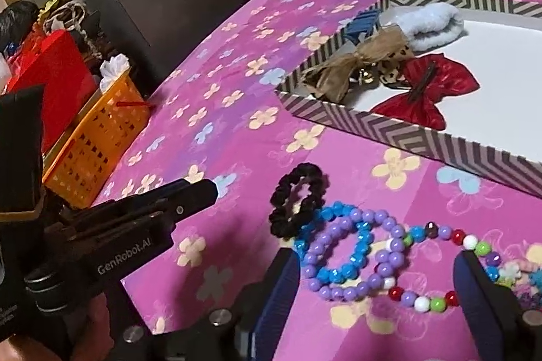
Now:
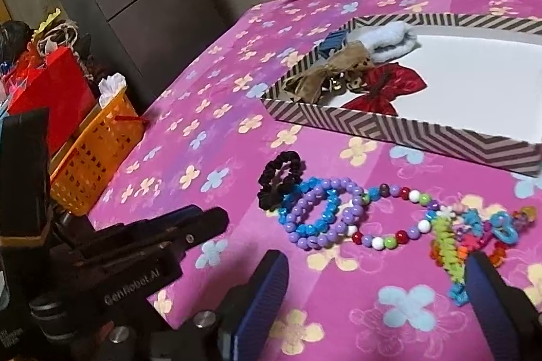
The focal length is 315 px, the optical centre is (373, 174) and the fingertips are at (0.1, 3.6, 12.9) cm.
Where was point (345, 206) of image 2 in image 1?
[379, 247]
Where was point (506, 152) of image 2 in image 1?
out of view
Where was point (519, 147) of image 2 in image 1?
out of view
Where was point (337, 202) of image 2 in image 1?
[369, 240]
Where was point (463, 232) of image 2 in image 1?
[530, 299]
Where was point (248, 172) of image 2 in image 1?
[259, 184]
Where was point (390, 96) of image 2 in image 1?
[434, 96]
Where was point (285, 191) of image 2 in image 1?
[303, 220]
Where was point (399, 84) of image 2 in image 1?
[446, 82]
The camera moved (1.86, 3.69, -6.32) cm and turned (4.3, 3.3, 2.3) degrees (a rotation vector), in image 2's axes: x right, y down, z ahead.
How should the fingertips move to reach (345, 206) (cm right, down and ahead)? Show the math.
Same point in image 1: (379, 247)
Lens distortion: small
Corrected for the turn = (379, 247) rotated by (-4.3, -3.3, -2.3) degrees = (364, 272)
Disparity in y = 272 - 206 = 66 px
Pixels from centre = 272 - 174 = 98 px
Depth = (focal length * move down - pixels from centre * move ahead) / disparity = (315 * 3.69 - 98 * (-6.32)) / 66 = (1162.35 - (-619.36)) / 66 = 1781.71 / 66 = 27.0 cm
Right of the camera = (x - centre x) * depth / focal length = (345 - 373) * 27.0 / 315 = -2.4 cm
Down from the camera = (y - centre y) * depth / focal length = (206 - 174) * 27.0 / 315 = 2.7 cm
From the fingertips = (right, down, depth) - fingertips = (-2.4, 2.7, 27.0) - (0.1, 3.6, 12.9) = (-2.5, -0.9, 14.1) cm
Between the fingers? no
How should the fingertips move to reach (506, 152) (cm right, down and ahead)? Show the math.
Same point in image 1: out of view, so can't triangulate
Depth by eye ~ 22.6 cm
Right of the camera ~ 10.2 cm
Down from the camera ~ -1.6 cm
From the fingertips = (right, down, depth) - fingertips = (10.2, -1.6, 22.6) - (0.1, 3.6, 12.9) = (10.1, -5.2, 9.7) cm
Between the fingers? no
